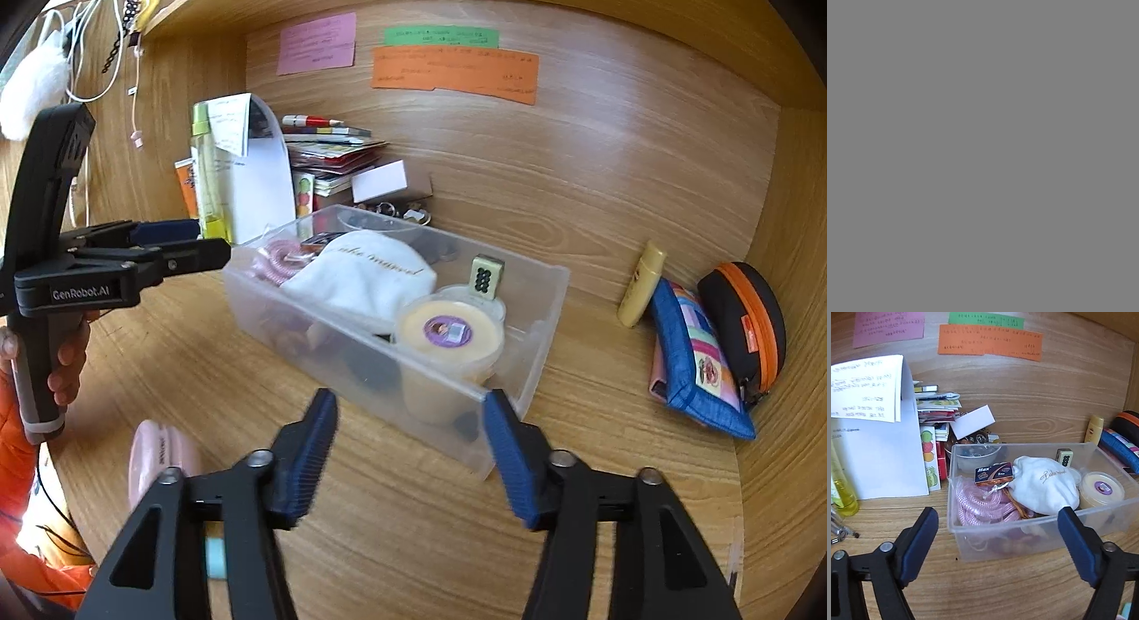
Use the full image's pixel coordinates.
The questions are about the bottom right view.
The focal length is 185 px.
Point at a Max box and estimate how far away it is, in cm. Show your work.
Location: (994, 473)
Edge pixels: (975, 478), (1012, 470)
Size in the image = √((1012 - 975)² + (478 - 470)²) = 38 px
Physical size ≈ 4.6 cm
Depth = focal length × physical size / size in the image = 185 × 4.6 / 38 = 22.4 cm
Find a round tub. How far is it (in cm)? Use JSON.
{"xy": [1102, 490], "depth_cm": 21.2}
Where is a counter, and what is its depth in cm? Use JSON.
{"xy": [998, 596], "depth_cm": 15.3}
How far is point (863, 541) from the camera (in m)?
0.180
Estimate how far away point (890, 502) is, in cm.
25.0
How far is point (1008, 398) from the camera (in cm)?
35.6
